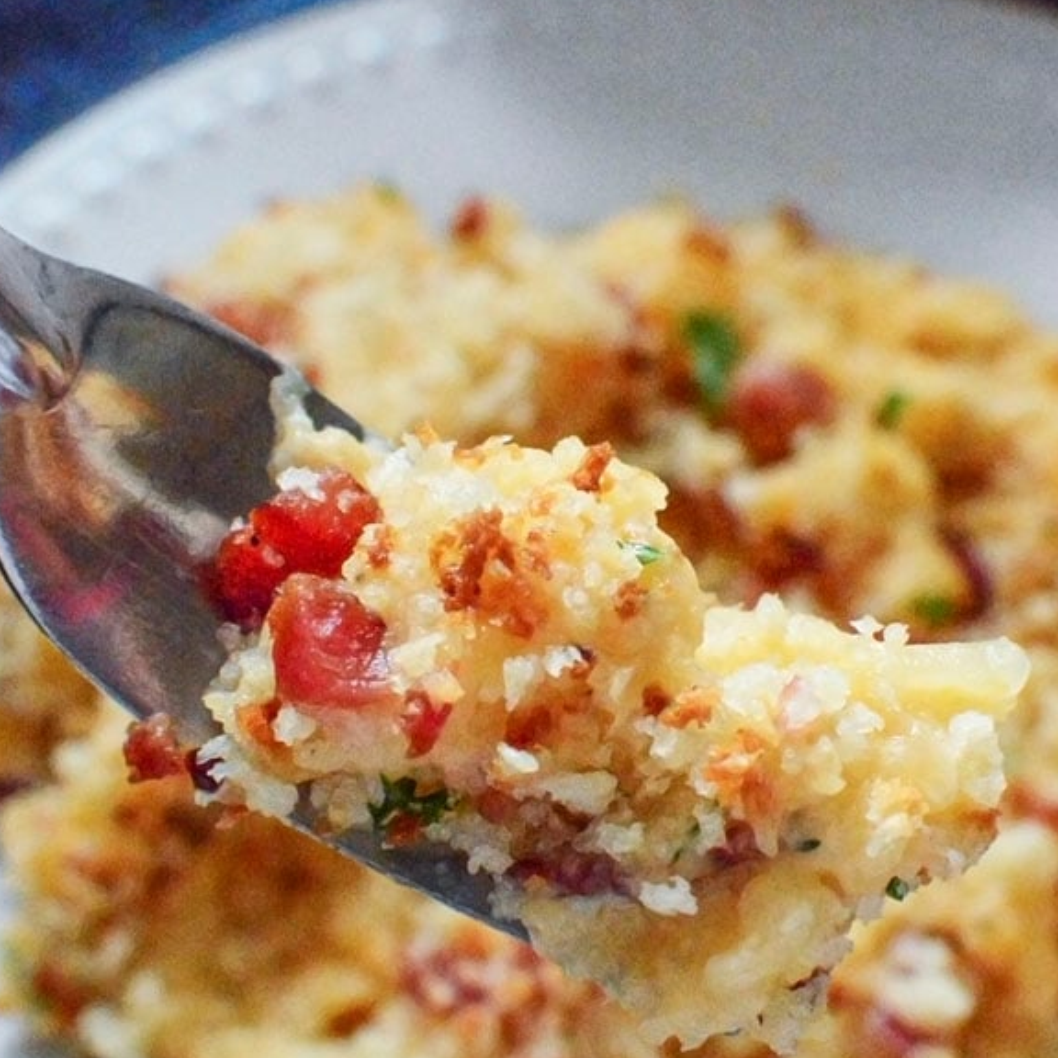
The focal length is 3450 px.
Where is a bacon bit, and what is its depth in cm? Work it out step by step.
Position in the image: (289, 544)
Opposite edges: (213, 599), (364, 489)
Apparent size = √((364 - 213)² + (599 - 489)²) = 187 px
True size ≈ 1.2 cm
Distance = focal length × true size / apparent size = 3450 × 1.2 / 187 = 22.1 cm
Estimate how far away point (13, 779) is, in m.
0.289
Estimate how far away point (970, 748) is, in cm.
21.4
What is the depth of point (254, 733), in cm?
21.3
